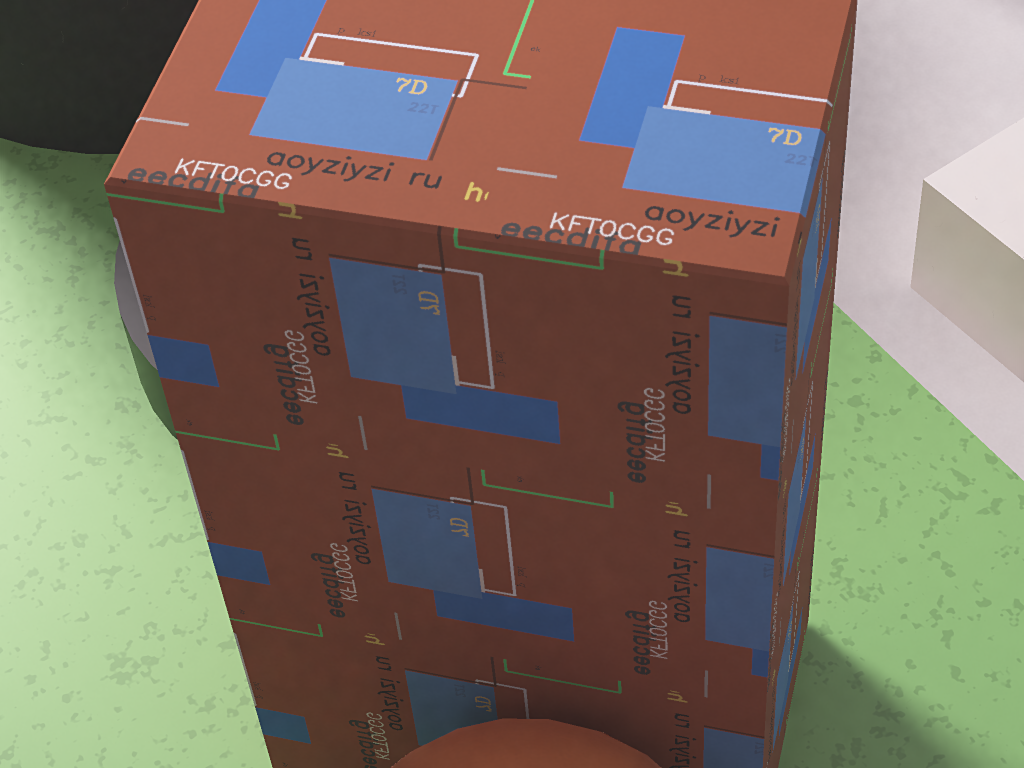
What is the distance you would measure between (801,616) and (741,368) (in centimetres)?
13.0

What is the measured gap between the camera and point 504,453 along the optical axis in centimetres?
32.6

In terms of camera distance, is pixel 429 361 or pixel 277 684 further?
pixel 277 684

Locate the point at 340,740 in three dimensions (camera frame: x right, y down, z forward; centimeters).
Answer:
(-3.2, 6.6, 40.9)

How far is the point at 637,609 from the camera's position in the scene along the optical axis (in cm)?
34.9

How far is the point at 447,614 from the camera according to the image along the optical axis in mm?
365

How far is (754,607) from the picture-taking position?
34.0cm

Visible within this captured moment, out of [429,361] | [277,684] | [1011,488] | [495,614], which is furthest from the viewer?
[1011,488]

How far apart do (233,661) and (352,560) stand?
9.3 cm

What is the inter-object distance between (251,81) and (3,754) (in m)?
0.180

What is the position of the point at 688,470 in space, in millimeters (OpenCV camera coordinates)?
(26, 13, 318)

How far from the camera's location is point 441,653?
375 millimetres

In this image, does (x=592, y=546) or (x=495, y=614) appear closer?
(x=592, y=546)

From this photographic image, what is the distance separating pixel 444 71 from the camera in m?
0.311

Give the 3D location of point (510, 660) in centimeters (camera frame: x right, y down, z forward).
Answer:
(0.0, 4.7, 37.1)

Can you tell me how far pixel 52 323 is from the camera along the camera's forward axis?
50.5 cm

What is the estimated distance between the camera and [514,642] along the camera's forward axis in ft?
1.203

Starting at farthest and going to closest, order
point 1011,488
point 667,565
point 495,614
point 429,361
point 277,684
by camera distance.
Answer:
point 1011,488, point 277,684, point 495,614, point 667,565, point 429,361

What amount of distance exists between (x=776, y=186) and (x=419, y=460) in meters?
0.074

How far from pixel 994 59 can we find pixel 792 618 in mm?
206

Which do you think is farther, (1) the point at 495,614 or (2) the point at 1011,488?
(2) the point at 1011,488

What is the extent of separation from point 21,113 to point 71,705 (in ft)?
0.537

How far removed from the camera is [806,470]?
0.367 m
